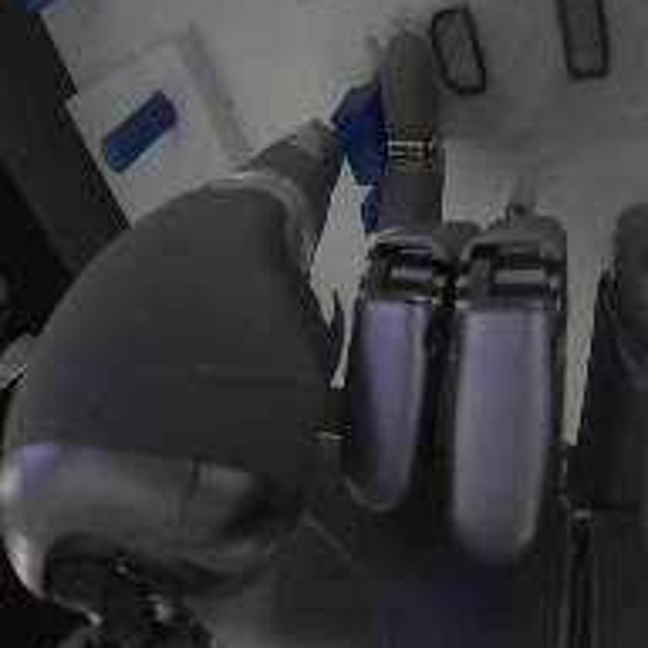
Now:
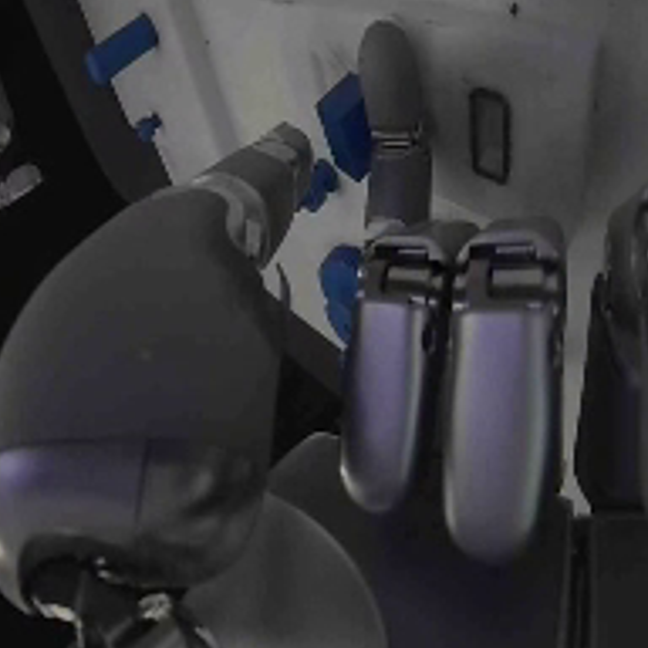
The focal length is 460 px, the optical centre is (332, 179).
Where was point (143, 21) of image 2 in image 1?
[157, 100]
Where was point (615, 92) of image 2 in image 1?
out of view
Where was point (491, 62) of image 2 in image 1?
out of view
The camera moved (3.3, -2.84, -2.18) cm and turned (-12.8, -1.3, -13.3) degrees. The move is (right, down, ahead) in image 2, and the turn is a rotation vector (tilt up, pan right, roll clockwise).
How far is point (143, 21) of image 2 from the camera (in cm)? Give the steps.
In image 1: (157, 100)
Lens distortion: too large to triangulate
Depth ≈ 22.1 cm
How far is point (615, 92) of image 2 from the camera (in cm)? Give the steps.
In image 1: out of view, so can't triangulate
Depth ≈ 9.4 cm
